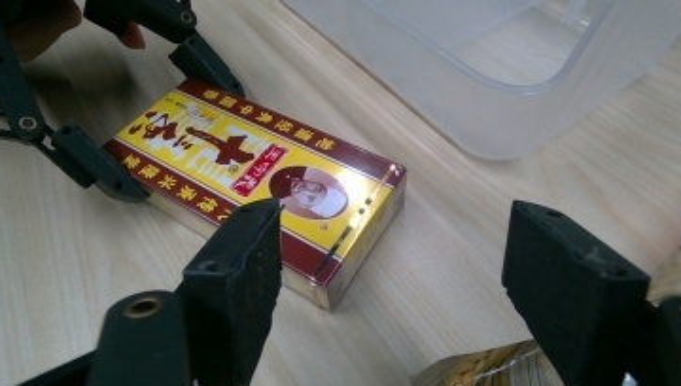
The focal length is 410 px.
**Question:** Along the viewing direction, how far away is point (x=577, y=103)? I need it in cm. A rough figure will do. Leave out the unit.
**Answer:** 17

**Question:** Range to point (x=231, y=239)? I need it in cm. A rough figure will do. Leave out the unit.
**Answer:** 8

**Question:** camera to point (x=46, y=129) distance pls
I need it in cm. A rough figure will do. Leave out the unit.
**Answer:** 16

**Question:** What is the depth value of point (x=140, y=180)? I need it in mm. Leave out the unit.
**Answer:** 167

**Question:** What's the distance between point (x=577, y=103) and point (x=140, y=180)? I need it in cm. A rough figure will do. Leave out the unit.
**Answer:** 18

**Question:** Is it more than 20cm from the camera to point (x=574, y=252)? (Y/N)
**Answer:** N

